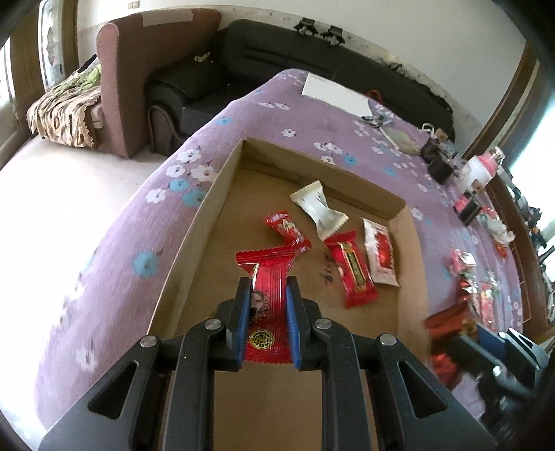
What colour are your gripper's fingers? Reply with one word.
Black
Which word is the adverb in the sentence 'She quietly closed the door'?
Quietly
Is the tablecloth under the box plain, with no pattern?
No, the tablecloth has a pattern of flowers and dots.
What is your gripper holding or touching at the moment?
A long red packet
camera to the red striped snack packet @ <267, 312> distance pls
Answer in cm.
About 10.2cm.
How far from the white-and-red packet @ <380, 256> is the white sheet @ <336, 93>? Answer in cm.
About 45.8cm.
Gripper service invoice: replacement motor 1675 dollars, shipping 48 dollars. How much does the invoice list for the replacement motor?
1675 dollars
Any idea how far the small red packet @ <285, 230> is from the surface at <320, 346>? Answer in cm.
About 11.3cm.
